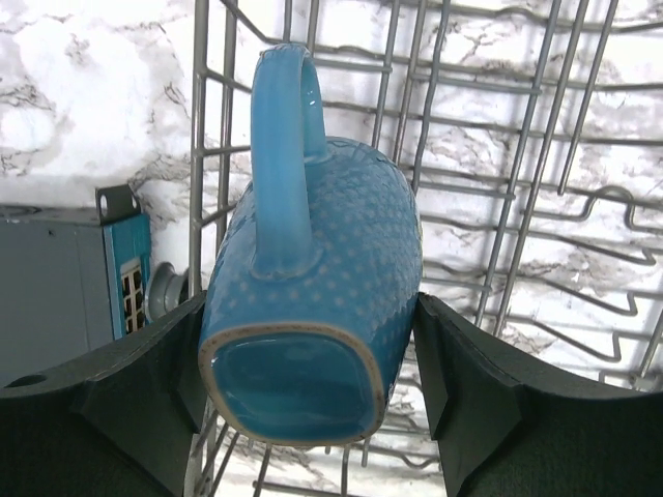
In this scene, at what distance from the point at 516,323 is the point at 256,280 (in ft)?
0.72

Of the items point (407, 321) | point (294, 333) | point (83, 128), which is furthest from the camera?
point (83, 128)

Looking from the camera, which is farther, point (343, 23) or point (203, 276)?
point (203, 276)

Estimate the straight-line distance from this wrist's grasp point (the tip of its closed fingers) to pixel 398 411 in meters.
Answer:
0.18

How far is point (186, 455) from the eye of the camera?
0.366ft

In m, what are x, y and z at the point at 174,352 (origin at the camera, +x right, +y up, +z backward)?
(-0.041, -0.025, -0.102)

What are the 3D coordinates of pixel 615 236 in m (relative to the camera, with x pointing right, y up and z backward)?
(0.174, 0.011, -0.249)

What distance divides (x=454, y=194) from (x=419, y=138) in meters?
0.04

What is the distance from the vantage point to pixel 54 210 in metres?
0.25

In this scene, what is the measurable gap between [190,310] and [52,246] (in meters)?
0.16

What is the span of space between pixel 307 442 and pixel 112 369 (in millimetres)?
64

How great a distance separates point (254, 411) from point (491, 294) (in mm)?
195

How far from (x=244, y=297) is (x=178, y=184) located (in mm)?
179

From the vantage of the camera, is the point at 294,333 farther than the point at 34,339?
No

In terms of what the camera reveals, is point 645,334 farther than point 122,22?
Yes

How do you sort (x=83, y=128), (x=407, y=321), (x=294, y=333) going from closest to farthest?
(x=294, y=333) < (x=407, y=321) < (x=83, y=128)

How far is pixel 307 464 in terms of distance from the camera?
12.15 inches

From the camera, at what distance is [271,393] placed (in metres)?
0.11

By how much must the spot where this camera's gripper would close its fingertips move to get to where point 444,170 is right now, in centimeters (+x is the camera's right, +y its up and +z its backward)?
(7.3, 6.9, -9.4)

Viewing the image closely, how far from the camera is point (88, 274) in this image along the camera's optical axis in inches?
9.01

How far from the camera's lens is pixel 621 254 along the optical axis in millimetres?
252

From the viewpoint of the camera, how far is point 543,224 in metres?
0.25

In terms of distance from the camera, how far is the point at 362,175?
0.14 metres

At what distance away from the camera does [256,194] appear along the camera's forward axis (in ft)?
0.34

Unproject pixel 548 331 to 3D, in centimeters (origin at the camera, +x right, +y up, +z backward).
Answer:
(13.8, -5.1, -26.1)

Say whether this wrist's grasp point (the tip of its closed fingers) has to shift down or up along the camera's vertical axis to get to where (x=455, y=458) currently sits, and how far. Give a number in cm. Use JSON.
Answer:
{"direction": "down", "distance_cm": 3.0}

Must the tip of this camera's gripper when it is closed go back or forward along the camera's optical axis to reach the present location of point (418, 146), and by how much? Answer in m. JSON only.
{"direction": "forward", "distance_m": 0.090}
